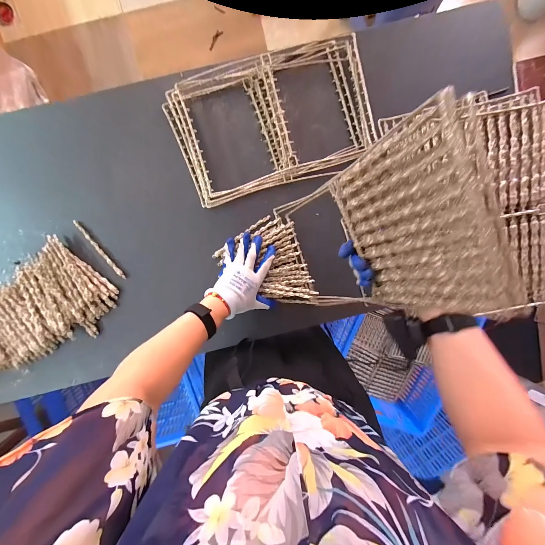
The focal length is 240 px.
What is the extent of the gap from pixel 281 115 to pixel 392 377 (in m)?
1.171

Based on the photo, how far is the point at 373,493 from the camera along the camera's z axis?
169 millimetres

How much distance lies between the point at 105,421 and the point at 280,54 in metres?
0.671

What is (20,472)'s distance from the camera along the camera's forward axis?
18.8cm

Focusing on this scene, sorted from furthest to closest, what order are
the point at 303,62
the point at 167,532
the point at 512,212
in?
the point at 303,62, the point at 512,212, the point at 167,532

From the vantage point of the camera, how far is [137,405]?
26.0 centimetres

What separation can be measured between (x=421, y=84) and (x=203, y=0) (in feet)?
3.513

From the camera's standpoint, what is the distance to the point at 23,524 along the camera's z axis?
0.154m

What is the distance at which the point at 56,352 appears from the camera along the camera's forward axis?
1.811 feet

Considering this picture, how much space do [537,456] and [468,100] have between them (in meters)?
0.354

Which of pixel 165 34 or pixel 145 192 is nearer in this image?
pixel 145 192

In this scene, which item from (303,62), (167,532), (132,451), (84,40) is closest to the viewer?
(167,532)

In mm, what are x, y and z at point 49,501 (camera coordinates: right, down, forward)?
(-155, 159, 168)

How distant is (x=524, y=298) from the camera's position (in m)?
0.447

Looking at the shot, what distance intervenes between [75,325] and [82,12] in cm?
140.2

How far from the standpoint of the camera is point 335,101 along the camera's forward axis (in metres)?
0.507

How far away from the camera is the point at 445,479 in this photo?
291 mm

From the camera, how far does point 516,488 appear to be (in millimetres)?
222

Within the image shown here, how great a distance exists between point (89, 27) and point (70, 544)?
1.633 meters

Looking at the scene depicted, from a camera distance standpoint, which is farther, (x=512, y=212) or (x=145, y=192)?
(x=145, y=192)

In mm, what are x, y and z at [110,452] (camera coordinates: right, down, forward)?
(-139, 154, 206)

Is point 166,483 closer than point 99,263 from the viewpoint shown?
Yes

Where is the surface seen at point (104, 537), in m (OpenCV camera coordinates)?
(-0.110, 0.173, 0.158)
